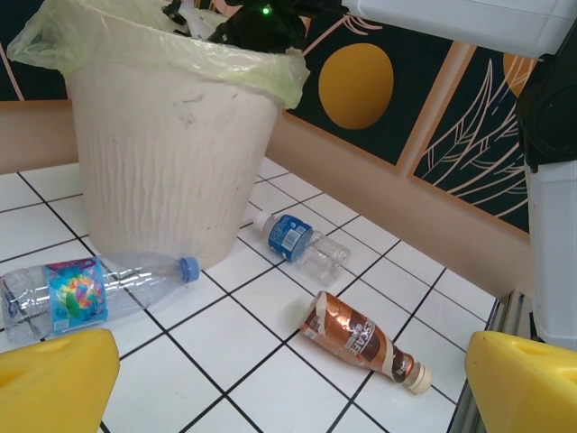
Vertical direction in the photo, the glossy brown bottle near (361, 336) to the dented blue-label bottle near (297, 242): up.
Compared with the jaws, the glossy brown bottle near (361, 336) is further to the right in the image.
The sideways direction that takes the gripper toward the dented blue-label bottle near (297, 242) is right.
